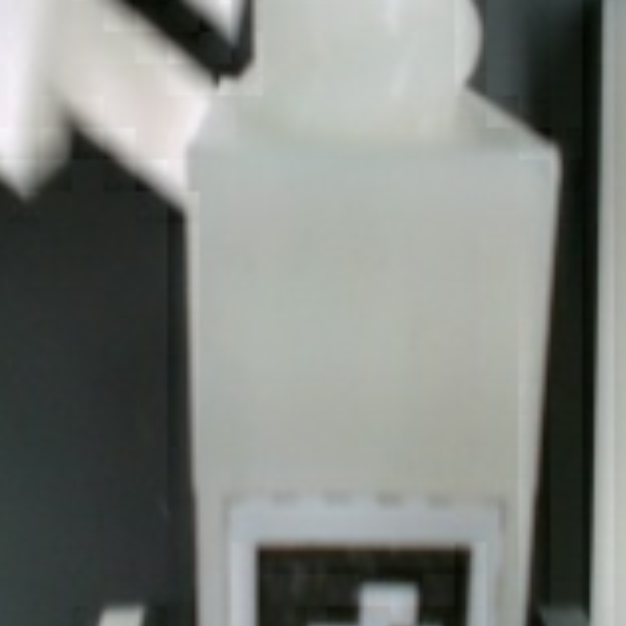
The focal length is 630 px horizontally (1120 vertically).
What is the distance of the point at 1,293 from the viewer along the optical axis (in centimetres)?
15.0

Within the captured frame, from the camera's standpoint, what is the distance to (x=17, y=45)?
116 millimetres

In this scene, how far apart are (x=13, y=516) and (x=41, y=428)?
0.016 metres

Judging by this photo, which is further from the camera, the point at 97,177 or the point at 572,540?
the point at 572,540

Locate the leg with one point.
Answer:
[348, 313]

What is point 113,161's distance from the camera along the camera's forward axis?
148 millimetres

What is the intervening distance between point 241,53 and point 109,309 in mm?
47

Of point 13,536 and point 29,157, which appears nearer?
point 29,157

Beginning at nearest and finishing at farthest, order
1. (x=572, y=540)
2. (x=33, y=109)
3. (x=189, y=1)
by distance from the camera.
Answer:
1. (x=33, y=109)
2. (x=189, y=1)
3. (x=572, y=540)

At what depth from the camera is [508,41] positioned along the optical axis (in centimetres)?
15.1

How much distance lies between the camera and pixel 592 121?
156 millimetres

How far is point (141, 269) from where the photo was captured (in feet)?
0.499

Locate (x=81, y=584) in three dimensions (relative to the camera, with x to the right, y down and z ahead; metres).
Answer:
(-0.060, 0.040, 0.164)

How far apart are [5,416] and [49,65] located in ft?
0.196

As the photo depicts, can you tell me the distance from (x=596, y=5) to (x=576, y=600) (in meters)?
0.090

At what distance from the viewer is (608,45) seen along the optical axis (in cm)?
15.0

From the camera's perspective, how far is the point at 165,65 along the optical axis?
0.127 meters

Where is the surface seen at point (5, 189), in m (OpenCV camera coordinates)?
(-0.072, -0.016, 0.147)
